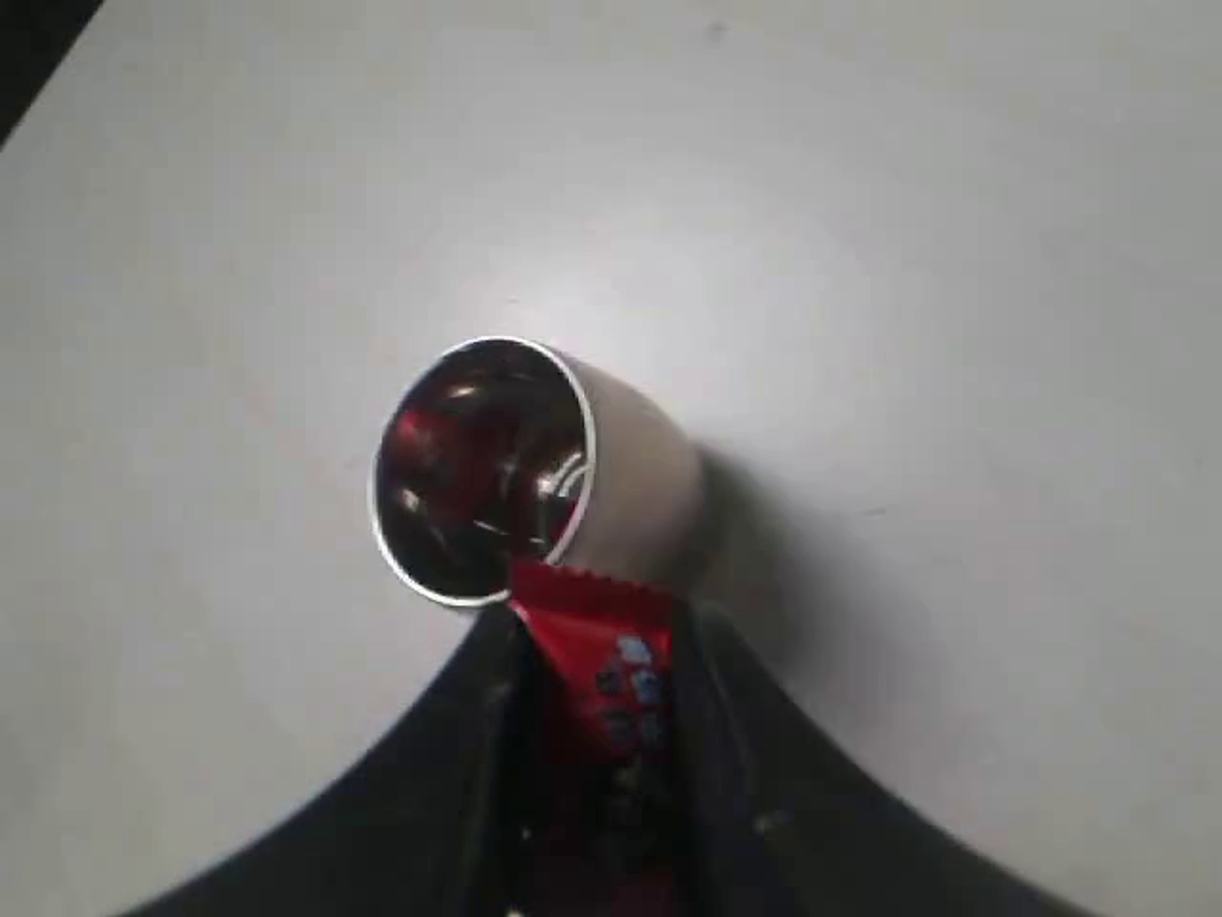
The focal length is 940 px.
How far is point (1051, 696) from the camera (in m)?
0.221
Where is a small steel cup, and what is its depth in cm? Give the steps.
Position in the image: (516, 453)
Edges: (391, 422), (667, 560)
Span in pixels = sqrt((667 - 391)**2 + (560 - 422)**2) = 309 px
True span ~ 8.0 cm
Distance from the camera = focal length * true span / span in pixels = 940 * 8.0 / 309 = 24.3 cm
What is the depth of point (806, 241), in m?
0.289
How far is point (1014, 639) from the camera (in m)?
0.228
